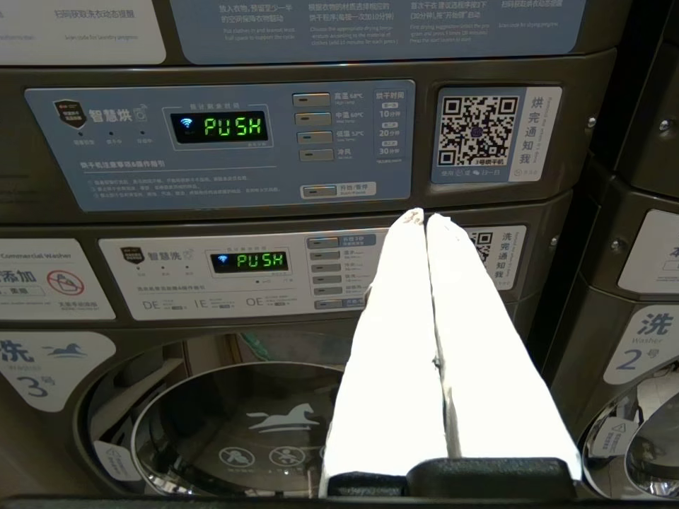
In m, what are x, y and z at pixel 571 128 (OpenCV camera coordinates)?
(0.198, -0.108, 0.381)

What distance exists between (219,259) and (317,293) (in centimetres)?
10.1

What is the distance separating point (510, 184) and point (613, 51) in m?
0.132

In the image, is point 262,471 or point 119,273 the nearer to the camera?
point 119,273

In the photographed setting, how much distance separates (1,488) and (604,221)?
0.923 meters

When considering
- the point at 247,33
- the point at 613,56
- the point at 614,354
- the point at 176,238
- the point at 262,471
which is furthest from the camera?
the point at 262,471

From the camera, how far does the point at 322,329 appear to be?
20.25 inches

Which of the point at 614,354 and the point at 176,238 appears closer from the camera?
the point at 176,238

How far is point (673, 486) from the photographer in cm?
76.8

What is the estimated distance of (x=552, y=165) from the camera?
0.401 meters

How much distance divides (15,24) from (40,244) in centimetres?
19.8

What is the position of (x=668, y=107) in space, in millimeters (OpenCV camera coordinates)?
(288, -129, 381)

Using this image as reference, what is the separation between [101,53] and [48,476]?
0.679 meters

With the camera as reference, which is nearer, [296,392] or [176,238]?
[176,238]

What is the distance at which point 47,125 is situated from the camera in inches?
14.67

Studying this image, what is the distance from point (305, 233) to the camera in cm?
43.1

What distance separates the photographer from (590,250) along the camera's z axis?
0.506m

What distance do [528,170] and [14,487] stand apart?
86.3 cm

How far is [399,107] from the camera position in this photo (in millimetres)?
358

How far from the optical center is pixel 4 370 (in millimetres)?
584

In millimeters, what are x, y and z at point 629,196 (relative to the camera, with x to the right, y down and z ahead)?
(292, -59, 441)

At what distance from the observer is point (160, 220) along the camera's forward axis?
1.390 ft

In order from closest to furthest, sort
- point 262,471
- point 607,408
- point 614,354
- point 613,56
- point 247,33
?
point 247,33 → point 613,56 → point 614,354 → point 607,408 → point 262,471
